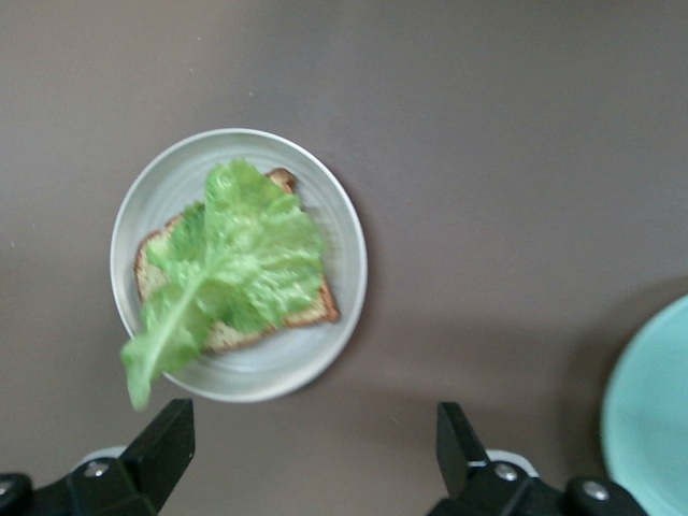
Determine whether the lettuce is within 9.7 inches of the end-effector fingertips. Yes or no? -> Yes.
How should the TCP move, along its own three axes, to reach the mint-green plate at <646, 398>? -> Right by 8.2 inches / down by 1.7 inches / forward by 3.9 inches.
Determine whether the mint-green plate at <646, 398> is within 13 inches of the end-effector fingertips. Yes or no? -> Yes.
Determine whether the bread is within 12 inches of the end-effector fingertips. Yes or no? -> Yes.
